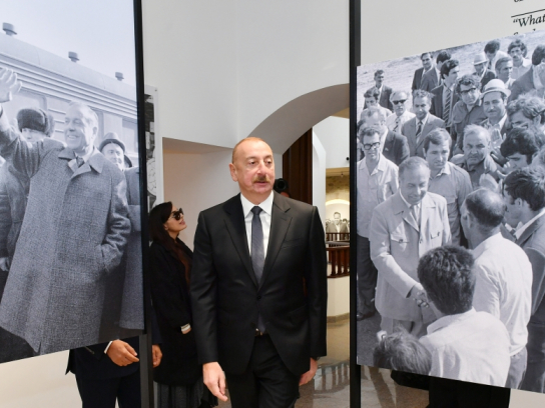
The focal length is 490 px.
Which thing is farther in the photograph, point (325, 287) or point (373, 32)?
point (373, 32)

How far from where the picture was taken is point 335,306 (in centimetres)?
806

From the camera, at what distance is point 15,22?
183 cm

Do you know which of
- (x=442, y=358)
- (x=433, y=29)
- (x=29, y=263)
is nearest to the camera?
(x=29, y=263)

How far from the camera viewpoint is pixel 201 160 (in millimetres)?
5053

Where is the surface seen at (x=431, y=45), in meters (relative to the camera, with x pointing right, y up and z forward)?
(1.11, 1.11, 3.40)

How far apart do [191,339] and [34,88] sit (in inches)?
87.1

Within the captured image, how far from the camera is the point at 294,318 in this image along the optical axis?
2268 mm

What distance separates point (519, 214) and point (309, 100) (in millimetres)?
2684

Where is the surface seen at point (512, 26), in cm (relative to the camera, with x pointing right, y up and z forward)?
(153, 114, 308)

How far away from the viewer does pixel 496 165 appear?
6.85 feet

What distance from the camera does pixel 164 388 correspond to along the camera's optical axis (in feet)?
11.9

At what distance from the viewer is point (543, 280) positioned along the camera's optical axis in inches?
78.8

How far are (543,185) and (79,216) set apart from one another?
6.24 feet

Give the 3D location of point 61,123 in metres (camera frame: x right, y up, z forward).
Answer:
(-0.82, 0.32, 1.98)

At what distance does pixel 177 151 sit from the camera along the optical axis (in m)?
5.04

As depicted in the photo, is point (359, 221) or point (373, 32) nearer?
point (359, 221)

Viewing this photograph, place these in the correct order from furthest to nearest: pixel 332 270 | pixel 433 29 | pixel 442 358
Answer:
1. pixel 332 270
2. pixel 433 29
3. pixel 442 358

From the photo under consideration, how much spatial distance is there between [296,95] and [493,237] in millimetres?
2627

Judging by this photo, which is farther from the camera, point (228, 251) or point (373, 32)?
point (373, 32)

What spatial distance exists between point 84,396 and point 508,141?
7.91 ft

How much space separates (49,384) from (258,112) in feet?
9.13

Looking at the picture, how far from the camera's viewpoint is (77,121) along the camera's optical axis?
2033 millimetres
